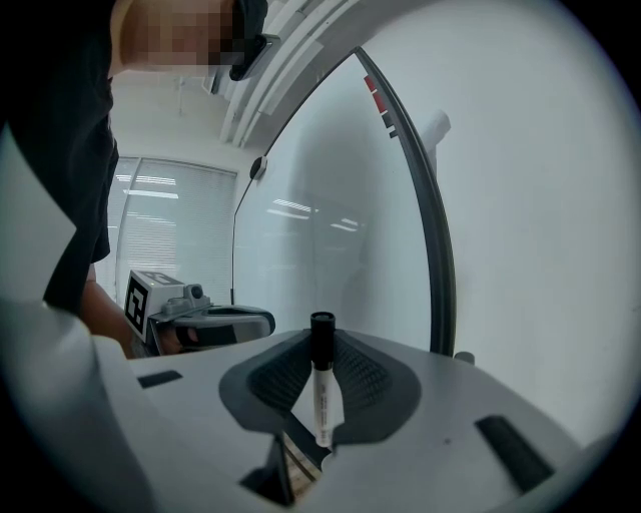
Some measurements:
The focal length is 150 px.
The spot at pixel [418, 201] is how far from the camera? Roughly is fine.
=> ~126 mm.
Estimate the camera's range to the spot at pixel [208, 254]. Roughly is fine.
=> ~1217 mm.
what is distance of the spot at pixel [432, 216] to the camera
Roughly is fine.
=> ~116 mm.
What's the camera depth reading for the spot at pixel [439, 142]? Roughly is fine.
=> ~123 mm.
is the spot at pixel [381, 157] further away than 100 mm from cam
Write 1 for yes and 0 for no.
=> 1
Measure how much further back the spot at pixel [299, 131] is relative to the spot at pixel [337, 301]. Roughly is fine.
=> ~114 mm.
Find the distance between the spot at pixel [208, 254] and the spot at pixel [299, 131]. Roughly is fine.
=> ~1371 mm.
